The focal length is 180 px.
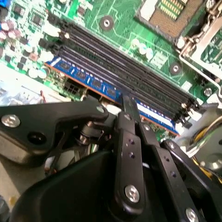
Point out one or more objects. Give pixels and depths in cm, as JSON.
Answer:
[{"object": "ram", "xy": [109, 90], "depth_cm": 16.8}]

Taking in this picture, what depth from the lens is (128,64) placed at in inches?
6.47

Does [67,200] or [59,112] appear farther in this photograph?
[59,112]

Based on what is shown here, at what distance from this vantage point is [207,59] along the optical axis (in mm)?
165

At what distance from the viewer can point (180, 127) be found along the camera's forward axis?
7.20 inches

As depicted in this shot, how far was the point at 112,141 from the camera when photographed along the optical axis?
104mm

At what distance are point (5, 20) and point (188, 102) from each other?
0.18 meters

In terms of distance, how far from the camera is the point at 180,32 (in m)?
0.15

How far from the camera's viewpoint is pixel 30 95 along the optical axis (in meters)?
0.19

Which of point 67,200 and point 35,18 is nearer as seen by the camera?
point 67,200

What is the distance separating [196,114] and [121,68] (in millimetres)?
85

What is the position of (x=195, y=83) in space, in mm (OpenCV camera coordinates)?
(84, -28, 177)

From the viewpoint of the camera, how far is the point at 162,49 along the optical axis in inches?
6.40

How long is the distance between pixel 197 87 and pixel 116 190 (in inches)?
6.02

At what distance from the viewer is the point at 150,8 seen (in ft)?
0.48

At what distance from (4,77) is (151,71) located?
150mm

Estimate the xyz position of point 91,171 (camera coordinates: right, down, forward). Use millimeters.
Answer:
(-8, 24, 73)
